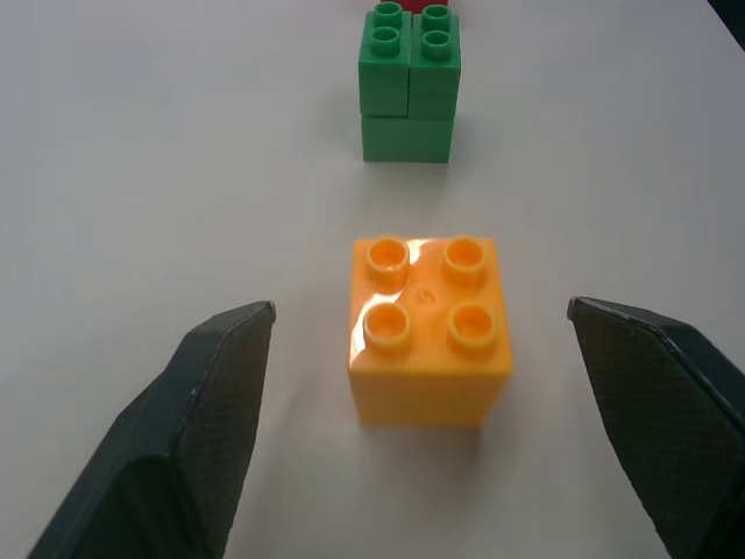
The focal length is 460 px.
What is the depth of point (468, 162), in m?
0.17
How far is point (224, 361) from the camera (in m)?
0.07
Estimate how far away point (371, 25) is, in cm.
14.9
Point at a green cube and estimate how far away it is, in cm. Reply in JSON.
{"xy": [384, 61], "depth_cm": 14.0}
